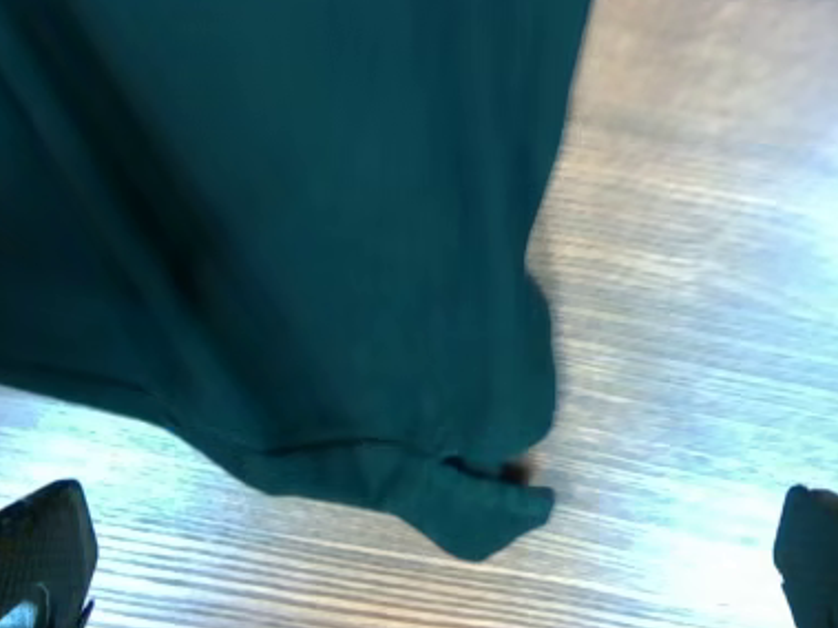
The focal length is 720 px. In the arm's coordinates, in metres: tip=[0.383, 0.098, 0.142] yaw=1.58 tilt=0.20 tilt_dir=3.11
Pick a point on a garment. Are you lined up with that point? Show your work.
Garment: pixel (160, 93)
Where the gripper would land: (449, 257)
Gap right in the picture ≈ -0.095 m
Gap up in the picture ≈ 0.054 m
Picture right, in the arm's axes = (cos(yaw), sin(yaw)) = (cos(1.58), sin(1.58)) = (-0.009, 1.000)
Picture up, in the arm's axes = (-sin(yaw), cos(yaw)) = (-1.000, -0.009)
Move = gap right × picture right + gap up × picture up = -0.095 × (-0.009, 1.000) + 0.054 × (-1.000, -0.009) = (-0.053, -0.095) m
New position = tip + move = (0.383, 0.098) + (-0.053, -0.095) = (0.330, 0.003) m
Length of the move = √((-0.053)² + (-0.095)²) = 0.109 m
Lined up (within 0.02 m)? 0.109 ≥ 0.02, so no
